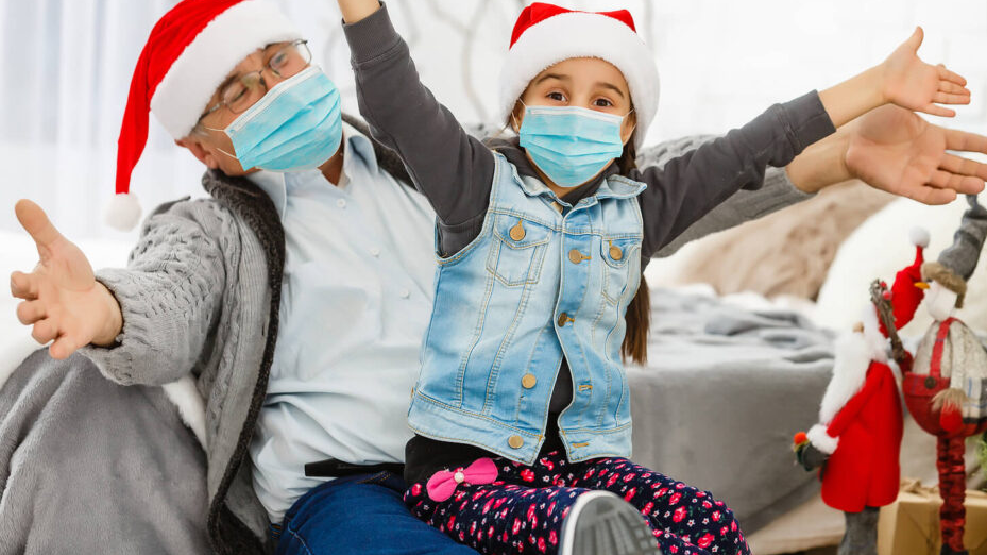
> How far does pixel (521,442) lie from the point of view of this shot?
208.2 centimeters
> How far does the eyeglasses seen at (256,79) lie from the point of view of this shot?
230.1 centimeters
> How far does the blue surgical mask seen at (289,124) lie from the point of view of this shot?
223.8 centimeters
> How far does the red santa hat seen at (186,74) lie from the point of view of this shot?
229.8 centimeters
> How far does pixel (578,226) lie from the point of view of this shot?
215.7 centimeters
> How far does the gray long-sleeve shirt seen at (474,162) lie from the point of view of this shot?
210.2 centimeters
